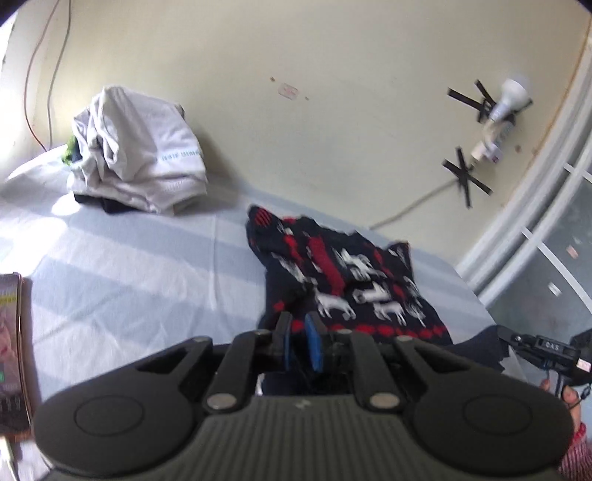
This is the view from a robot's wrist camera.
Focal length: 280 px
**Question:** what is distance of the surface at [299, 206] to the camera
Give it in cm. Return JSON.
**Answer:** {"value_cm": 60.4}

**Question:** Which is closer to where the photo was taken from, the surface at [526, 245] or the surface at [373, 300]? Return JSON.
**Answer:** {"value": "surface at [373, 300]"}

**Question:** Please report the distance between the lens and the bed near [122, 266]. Give it in cm. Return JSON.
**Answer:** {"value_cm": 25.7}

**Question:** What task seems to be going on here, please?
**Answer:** Folding or handling clothes.

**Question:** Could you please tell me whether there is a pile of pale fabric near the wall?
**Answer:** Yes, there is.

**Question:** Need depth of the surface at [384, 302] from the camera. Give it in cm. Return JSON.
**Answer:** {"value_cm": 40.2}

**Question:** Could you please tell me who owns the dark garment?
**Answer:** I'm sorry, but the photo can't show who owns it.

